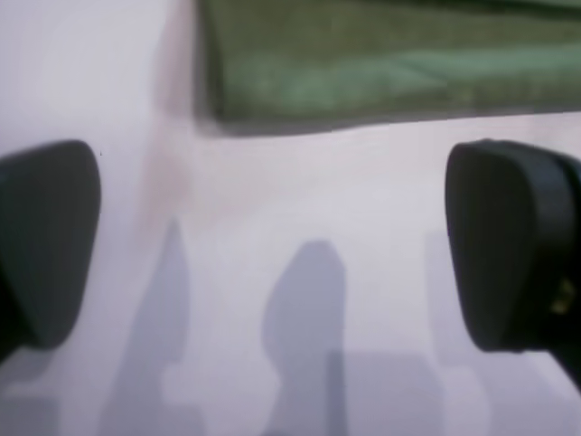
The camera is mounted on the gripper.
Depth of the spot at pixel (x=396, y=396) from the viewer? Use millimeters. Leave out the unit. 166
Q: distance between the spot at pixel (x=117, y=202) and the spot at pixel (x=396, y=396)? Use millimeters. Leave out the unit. 112
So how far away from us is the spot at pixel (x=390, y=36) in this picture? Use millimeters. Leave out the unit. 170
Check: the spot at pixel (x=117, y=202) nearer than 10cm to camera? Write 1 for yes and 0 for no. 0
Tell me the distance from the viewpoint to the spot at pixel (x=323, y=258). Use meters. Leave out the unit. 0.166
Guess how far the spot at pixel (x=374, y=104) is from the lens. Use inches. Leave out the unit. 6.5
